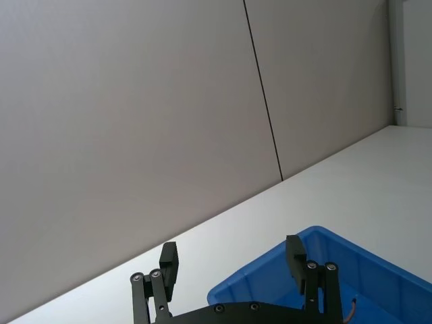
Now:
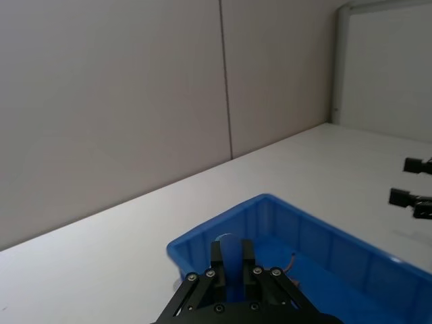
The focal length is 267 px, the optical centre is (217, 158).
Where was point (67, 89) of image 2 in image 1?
[111, 137]
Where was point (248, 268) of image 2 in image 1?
on the gripper
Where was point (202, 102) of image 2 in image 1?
[242, 127]
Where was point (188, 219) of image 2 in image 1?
[237, 253]
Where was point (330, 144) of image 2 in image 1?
[396, 151]
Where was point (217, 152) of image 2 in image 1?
[265, 175]
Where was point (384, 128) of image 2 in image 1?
out of view
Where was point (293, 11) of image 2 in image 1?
[331, 14]
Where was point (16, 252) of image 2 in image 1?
[82, 290]
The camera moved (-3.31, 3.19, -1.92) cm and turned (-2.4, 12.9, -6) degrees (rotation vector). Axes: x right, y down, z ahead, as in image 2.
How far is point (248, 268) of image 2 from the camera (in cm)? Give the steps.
In image 1: it moves with the camera, so can't triangulate
Estimated depth ≈ 15.4 cm
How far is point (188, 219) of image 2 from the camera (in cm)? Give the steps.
In image 1: (237, 253)
Lens distortion: small
Without the rotation = (237, 253) rotated by (2.4, -12.9, 6) degrees = (167, 240)
Disparity in x = 167 - 188 = -21 px
Pixels from centre = 167 - 217 = -50 px
Depth = (focal length * move right - pixels from centre * move ahead) / disparity = (267 * (-3.31) - (-50) * (-1.92)) / (-21) = (-883.77 - 96) / (-21) = -979.77 / (-21) = 46.7 cm
